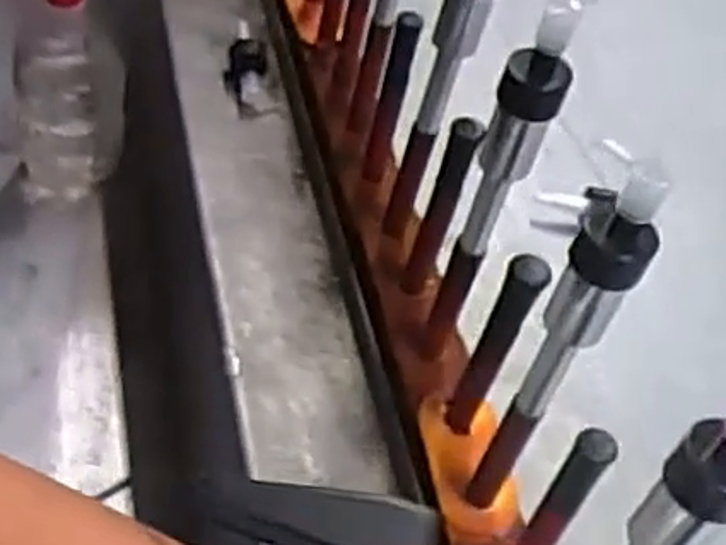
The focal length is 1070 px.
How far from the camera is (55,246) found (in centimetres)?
89.5

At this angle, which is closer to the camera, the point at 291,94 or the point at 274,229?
the point at 274,229

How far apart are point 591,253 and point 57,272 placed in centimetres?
57.3

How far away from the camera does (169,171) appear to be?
3.309 ft

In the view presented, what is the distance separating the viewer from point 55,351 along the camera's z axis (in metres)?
0.824

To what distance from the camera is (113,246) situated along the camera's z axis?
100.6cm

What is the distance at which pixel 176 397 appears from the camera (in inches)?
36.23

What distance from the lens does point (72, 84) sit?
87.2cm

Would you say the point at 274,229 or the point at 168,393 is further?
the point at 168,393

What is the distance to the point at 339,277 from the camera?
2.292 ft

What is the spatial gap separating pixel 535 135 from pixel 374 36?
0.232m

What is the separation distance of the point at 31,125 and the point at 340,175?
30.9cm

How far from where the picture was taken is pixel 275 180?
2.434 feet

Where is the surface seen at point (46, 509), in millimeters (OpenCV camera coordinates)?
(-110, 83, 365)

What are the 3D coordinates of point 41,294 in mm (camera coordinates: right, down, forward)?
(-265, 19, 864)

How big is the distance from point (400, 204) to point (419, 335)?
87 mm

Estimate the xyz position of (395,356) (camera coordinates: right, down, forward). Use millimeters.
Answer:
(19, 49, 632)

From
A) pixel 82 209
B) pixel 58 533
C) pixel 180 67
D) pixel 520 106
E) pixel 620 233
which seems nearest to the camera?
pixel 58 533

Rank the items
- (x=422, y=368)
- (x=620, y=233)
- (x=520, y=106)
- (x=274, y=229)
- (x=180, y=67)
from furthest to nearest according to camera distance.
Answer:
(x=180, y=67) > (x=274, y=229) > (x=422, y=368) > (x=520, y=106) > (x=620, y=233)

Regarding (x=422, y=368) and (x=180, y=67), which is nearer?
(x=422, y=368)

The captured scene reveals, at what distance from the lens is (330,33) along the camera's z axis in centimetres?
81.2

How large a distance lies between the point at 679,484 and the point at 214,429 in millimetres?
537

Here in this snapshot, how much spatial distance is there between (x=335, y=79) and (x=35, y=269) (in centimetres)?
30.1
